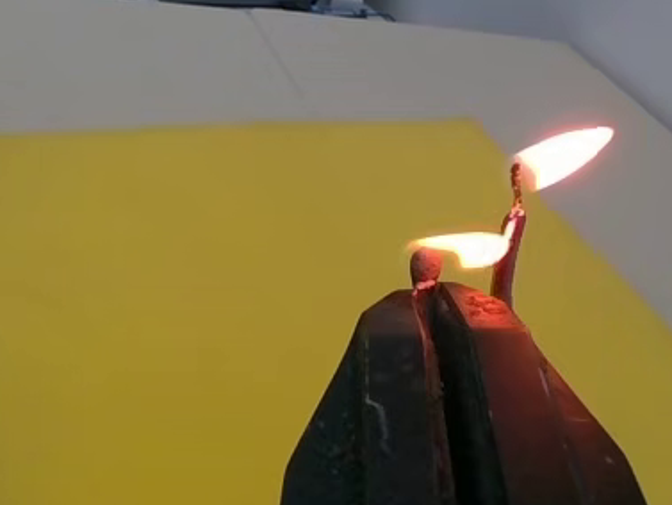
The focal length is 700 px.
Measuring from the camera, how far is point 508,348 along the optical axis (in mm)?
75

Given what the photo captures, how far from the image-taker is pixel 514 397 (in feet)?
0.226

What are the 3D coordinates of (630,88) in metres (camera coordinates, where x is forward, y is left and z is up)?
(0.793, -0.343, 0.191)

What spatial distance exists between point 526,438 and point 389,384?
0.014 meters

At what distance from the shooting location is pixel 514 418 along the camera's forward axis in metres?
0.066

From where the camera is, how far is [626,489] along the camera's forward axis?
63 millimetres

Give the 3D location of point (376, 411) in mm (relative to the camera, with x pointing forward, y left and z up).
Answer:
(67, -4, -15)

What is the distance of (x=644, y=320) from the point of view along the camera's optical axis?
0.431 metres

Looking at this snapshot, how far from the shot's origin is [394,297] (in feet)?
0.289

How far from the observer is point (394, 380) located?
0.232 feet

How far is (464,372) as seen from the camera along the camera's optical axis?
0.074 metres
